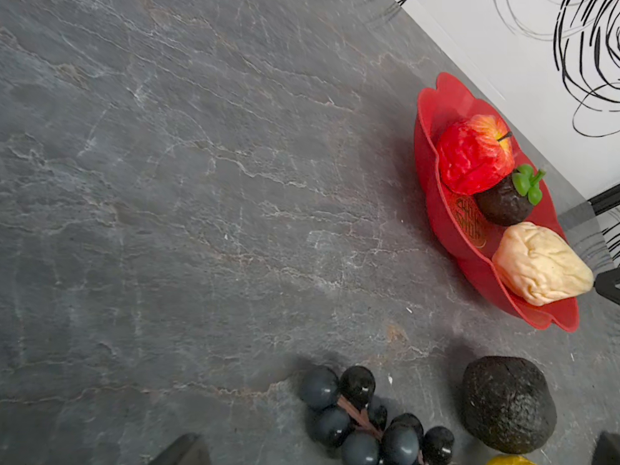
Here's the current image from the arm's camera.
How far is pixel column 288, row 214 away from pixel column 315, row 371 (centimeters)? 9.0 cm.
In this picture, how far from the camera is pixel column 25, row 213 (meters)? 0.183 m.
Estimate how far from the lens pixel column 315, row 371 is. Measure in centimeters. 21.0 cm.
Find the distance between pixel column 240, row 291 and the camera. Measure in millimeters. 220 mm.
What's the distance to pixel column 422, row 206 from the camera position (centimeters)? 35.7 cm.
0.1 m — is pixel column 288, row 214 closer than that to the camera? Nope.
